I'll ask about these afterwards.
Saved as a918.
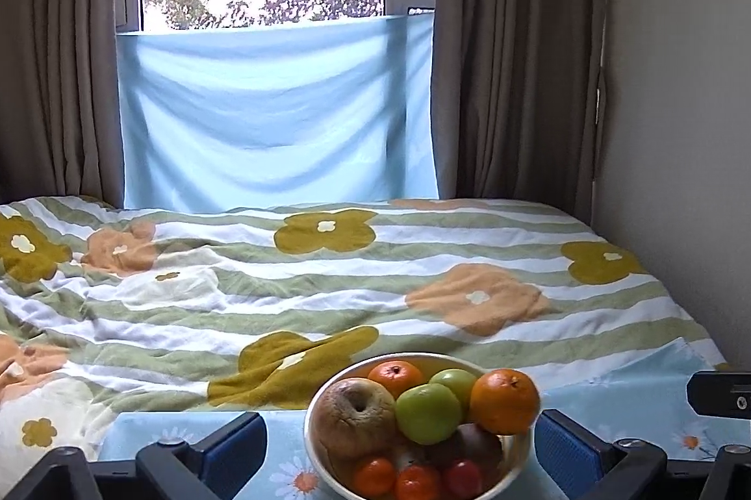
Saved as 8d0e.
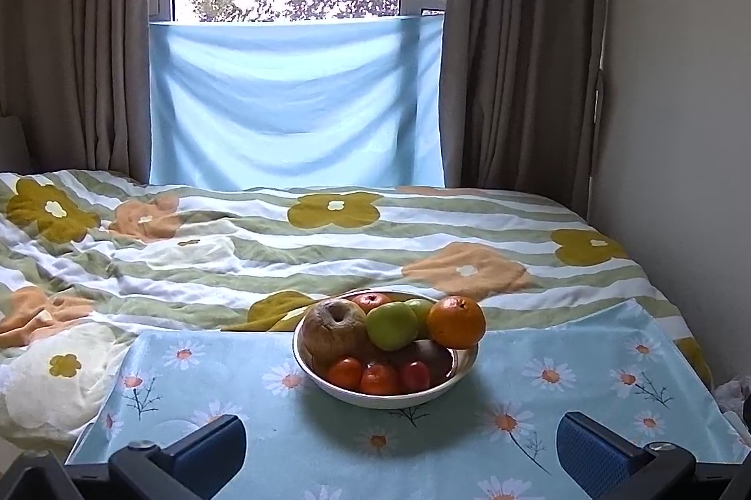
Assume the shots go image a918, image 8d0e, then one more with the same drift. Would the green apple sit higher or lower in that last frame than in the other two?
higher
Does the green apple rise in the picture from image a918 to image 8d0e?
yes
